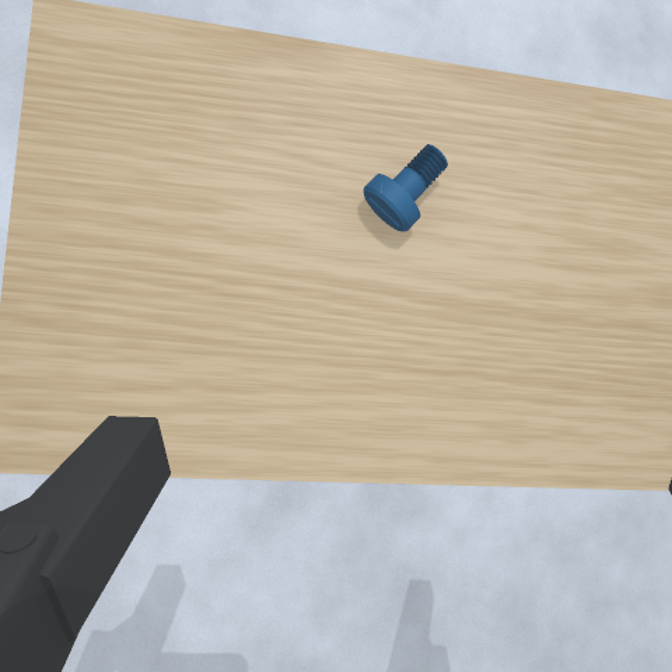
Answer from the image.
Query: How far am I from the bolt, measured at the fingertips, in cm? Number only.
Result: 19.7
Query: How far am I from the point at (472, 389), measured at the fingertips, in cm? Number only.
Result: 20.0
Query: How far am I from the point at (67, 354), measured at the fingertips, in cm? Number only.
Result: 23.2
